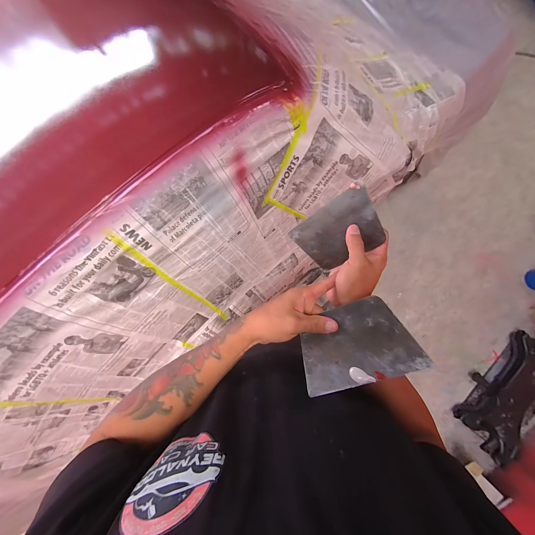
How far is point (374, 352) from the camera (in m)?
0.282
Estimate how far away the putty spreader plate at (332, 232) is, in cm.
34.9
